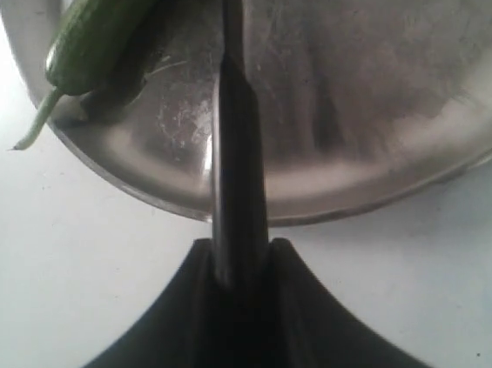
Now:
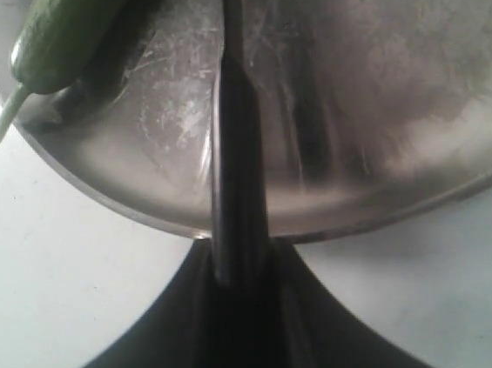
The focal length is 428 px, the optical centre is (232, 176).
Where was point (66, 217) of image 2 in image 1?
[92, 204]
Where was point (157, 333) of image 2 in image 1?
on the gripper
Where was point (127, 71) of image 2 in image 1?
[146, 74]
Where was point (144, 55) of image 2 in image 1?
[162, 59]
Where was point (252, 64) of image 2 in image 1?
[259, 68]
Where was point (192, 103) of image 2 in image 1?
[205, 103]
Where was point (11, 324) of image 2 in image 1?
[41, 301]
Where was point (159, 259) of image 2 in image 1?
[177, 241]
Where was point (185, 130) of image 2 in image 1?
[199, 127]
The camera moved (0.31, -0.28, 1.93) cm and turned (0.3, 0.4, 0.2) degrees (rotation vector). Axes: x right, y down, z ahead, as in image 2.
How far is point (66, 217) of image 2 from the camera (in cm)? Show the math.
Same point in image 1: (92, 204)
Lens distortion: small
Corrected for the turn = (92, 204) rotated by (-0.3, -0.4, -0.2) degrees = (89, 207)
Shift in x = 89 - 66 = 23 px
Pixels from centre = 89 - 232 = -143 px
Depth = (focal length * move right - pixels from centre * move ahead) / shift = (428 * 0.31 - (-143) * 1.93) / 23 = (132.68 - (-275.99)) / 23 = 408.67 / 23 = 17.8 cm
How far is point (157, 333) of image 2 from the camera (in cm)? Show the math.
Same point in image 1: it moves with the camera, so can't triangulate
Depth by eye ≈ 8.1 cm
